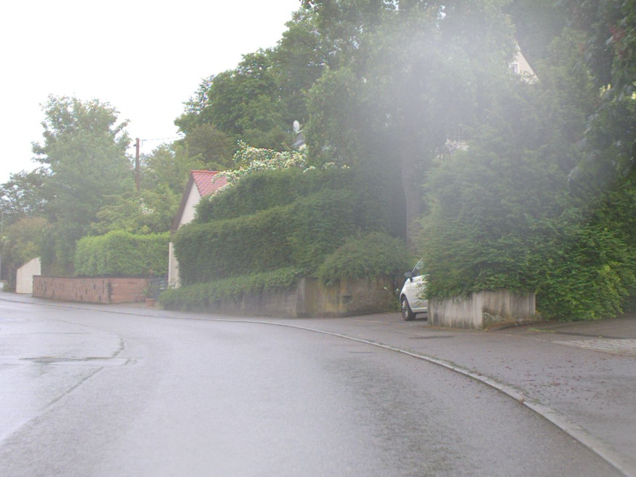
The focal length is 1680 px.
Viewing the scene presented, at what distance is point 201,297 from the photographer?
2448 inches

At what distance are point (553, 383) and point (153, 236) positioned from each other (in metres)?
64.7

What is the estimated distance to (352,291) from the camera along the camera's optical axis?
46137 millimetres

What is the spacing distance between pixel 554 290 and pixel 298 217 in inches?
851

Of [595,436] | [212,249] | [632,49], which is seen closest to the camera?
[595,436]

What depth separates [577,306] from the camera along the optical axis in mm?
30290

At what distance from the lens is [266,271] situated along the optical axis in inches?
2162

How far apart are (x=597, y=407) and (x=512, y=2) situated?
37.7 meters

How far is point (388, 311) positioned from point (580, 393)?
101 ft

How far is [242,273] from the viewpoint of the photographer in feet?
192

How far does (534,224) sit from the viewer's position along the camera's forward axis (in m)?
29.9

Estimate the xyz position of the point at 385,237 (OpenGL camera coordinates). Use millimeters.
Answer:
(1859, 22, -46561)

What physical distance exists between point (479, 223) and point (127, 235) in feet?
166

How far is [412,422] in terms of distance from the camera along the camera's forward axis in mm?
12421

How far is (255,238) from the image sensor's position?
5573 centimetres

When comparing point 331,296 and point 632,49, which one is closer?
point 632,49

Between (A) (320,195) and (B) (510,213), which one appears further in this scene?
(A) (320,195)

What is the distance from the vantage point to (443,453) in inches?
425

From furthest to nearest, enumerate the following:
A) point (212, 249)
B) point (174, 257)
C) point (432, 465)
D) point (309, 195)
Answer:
1. point (174, 257)
2. point (212, 249)
3. point (309, 195)
4. point (432, 465)

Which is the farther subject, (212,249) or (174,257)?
(174,257)

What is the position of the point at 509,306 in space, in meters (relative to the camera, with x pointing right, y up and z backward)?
(3.42, -1.20, -29.95)

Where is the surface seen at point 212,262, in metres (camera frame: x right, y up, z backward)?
(-3.90, -0.88, -62.22)

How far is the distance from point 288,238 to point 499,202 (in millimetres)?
23058
